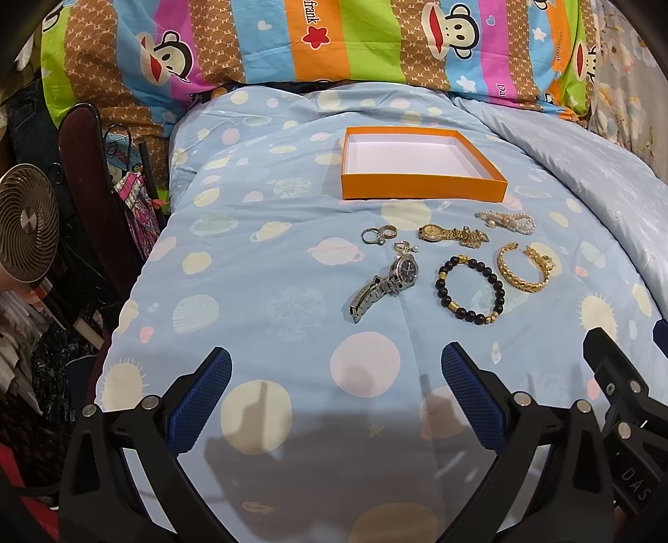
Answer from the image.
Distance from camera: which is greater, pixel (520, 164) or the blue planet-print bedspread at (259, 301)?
Pixel (520, 164).

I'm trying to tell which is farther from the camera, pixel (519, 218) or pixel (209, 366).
Pixel (519, 218).

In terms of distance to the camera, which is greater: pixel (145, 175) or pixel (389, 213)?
Pixel (145, 175).

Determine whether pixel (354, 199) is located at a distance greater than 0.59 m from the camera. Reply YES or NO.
NO.

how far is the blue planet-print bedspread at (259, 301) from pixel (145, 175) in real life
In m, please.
0.461 m.

